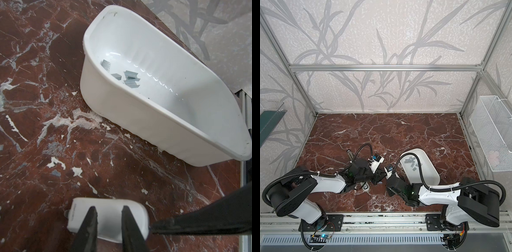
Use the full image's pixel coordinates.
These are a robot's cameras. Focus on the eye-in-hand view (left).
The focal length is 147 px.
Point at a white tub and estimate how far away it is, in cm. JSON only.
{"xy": [150, 127], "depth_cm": 16.9}
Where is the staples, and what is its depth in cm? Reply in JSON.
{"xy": [127, 78], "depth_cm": 24.5}
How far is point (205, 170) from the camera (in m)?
0.235
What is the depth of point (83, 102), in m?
0.191
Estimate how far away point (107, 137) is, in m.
0.183
